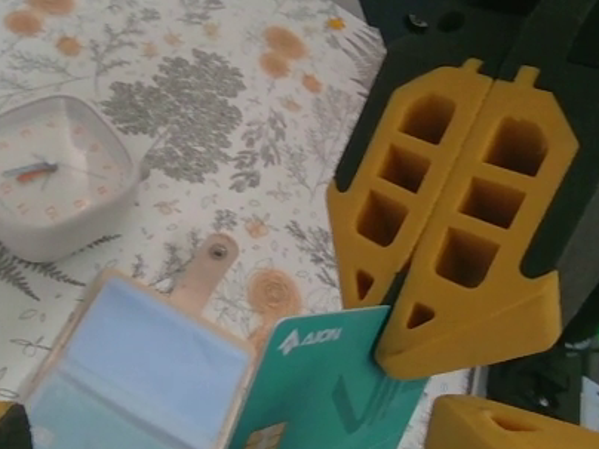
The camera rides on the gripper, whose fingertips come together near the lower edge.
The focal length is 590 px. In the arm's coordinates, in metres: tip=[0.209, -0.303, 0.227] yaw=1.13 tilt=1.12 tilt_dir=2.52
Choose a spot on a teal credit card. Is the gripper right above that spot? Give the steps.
Teal credit card: pixel (318, 448)
Going straight down, the gripper lands at: (221, 432)
Gap right in the picture ≈ 0.028 m
Gap up in the picture ≈ 0.004 m
Picture right, in the arm's axes = (cos(yaw), sin(yaw)) = (cos(1.13), sin(1.13)) = (0.427, 0.904)
Picture up, in the arm's axes = (-sin(yaw), cos(yaw)) = (-0.904, 0.427)
Move = gap right · picture right + gap up · picture up = 0.028 · (0.427, 0.904) + 0.004 · (-0.904, 0.427) = (0.008, 0.027) m
Target = tip + move = (0.209, -0.303) + (0.008, 0.027) = (0.217, -0.276) m
Distance to move = √(0.008² + 0.027²) = 0.028 m
Lined up (within 0.02 m)? 0.028 ≥ 0.02, so no
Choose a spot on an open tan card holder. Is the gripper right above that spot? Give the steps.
Open tan card holder: pixel (125, 424)
Going straight down, the gripper lands at: (221, 432)
Gap right in the picture ≈ 0.022 m, ignoring height (the point only appears left of the landing spot because of the viewpoint)
Gap up in the picture ≈ 0.063 m
Picture right, in the arm's axes = (cos(yaw), sin(yaw)) = (cos(1.13), sin(1.13)) = (0.427, 0.904)
Picture up, in the arm's axes = (-sin(yaw), cos(yaw)) = (-0.904, 0.427)
Move = gap right · picture right + gap up · picture up = 0.022 · (0.427, 0.904) + 0.063 · (-0.904, 0.427) = (-0.048, 0.047) m
Target = tip + move = (0.209, -0.303) + (-0.048, 0.047) = (0.161, -0.256) m
Distance to move = √((-0.048)² + 0.047²) = 0.067 m
Lined up (within 0.02 m)? 0.067 ≥ 0.02, so no
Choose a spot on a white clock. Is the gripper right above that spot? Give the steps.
White clock: pixel (48, 174)
Going straight down, the gripper lands at: (221, 432)
Gap right in the picture ≈ -0.040 m
Gap up in the picture ≈ 0.196 m
Picture right, in the arm's axes = (cos(yaw), sin(yaw)) = (cos(1.13), sin(1.13)) = (0.427, 0.904)
Picture up, in the arm's axes = (-sin(yaw), cos(yaw)) = (-0.904, 0.427)
Move = gap right · picture right + gap up · picture up = -0.040 · (0.427, 0.904) + 0.196 · (-0.904, 0.427) = (-0.194, 0.048) m
Target = tip + move = (0.209, -0.303) + (-0.194, 0.048) = (0.015, -0.255) m
Distance to move = √((-0.194)² + 0.048²) = 0.200 m
Lined up (within 0.02 m)? 0.200 ≥ 0.02, so no
